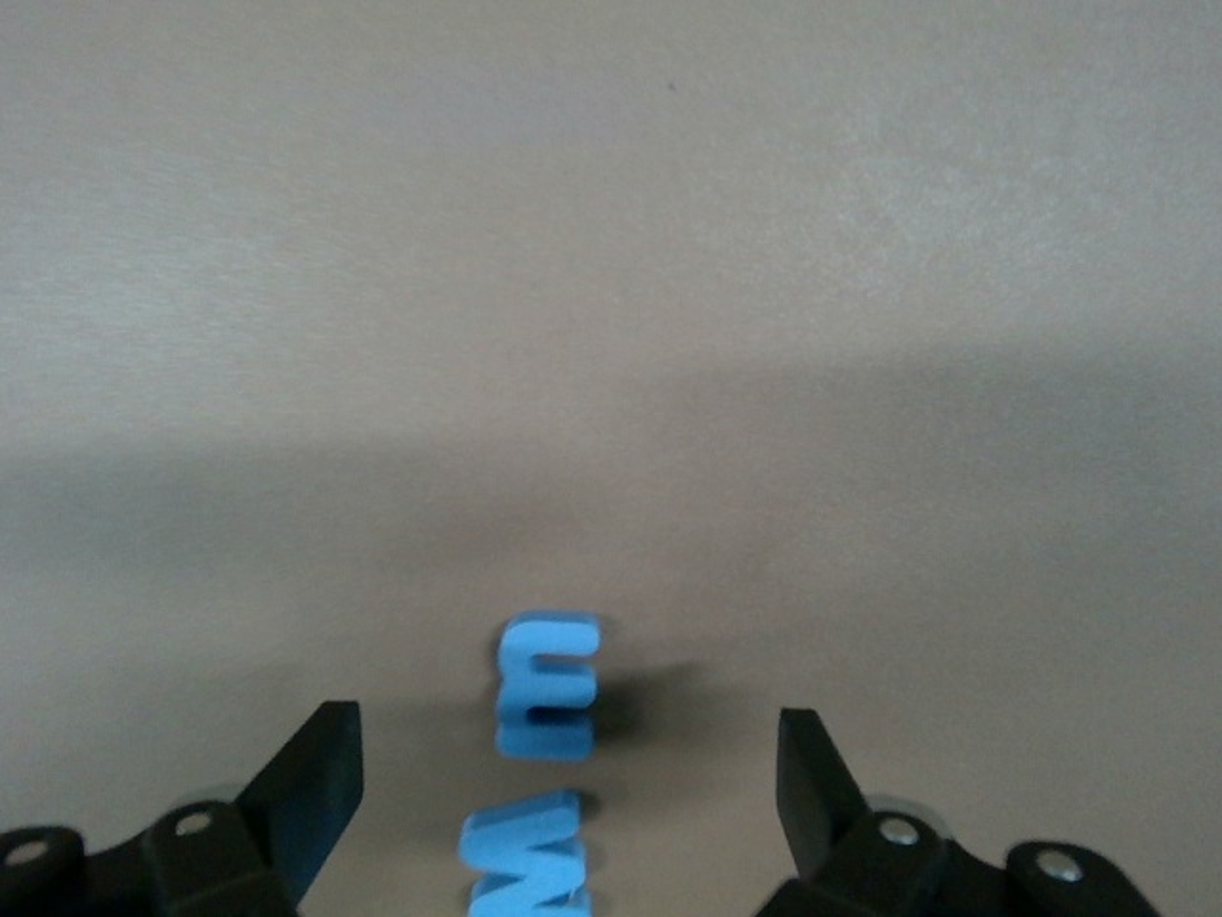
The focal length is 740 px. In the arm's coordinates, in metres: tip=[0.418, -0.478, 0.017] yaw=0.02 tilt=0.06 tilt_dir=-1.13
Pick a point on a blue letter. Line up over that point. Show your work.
Blue letter: pixel (545, 698)
Where the gripper would land: (573, 709)
Offset right in the picture ≈ -0.007 m
Offset up in the picture ≈ 0.003 m
Picture right, in the arm's axes = (cos(yaw), sin(yaw)) = (cos(0.02), sin(0.02)) = (1.000, 0.020)
Picture up, in the arm's axes = (-sin(yaw), cos(yaw)) = (-0.020, 1.000)
Move = offset right · picture right + offset up · picture up = -0.007 · (1.000, 0.020) + 0.003 · (-0.020, 1.000) = (-0.007, 0.003) m
Target = tip + move = (0.418, -0.478) + (-0.007, 0.003) = (0.411, -0.475) m
Length of the move = √((-0.007)² + 0.003²) = 0.008 m
Lined up before the move (within 0.02 m)? 0.008 < 0.02, so yes
